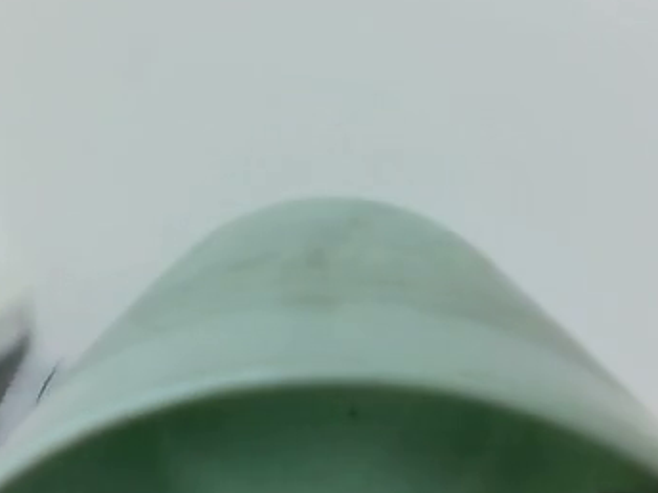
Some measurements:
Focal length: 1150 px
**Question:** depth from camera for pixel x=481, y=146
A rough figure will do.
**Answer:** approximately 52 cm

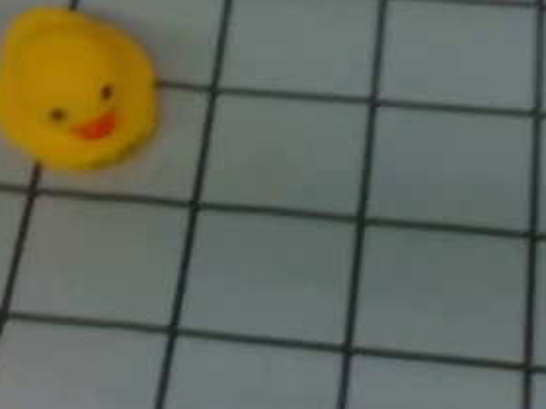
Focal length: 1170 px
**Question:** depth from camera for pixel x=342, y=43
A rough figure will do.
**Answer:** approximately 36 cm

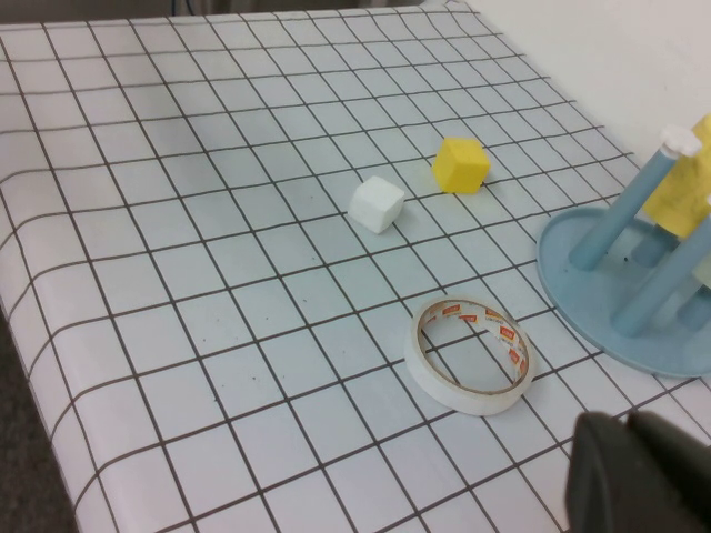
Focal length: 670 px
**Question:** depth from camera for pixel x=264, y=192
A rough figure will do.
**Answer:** approximately 54 cm

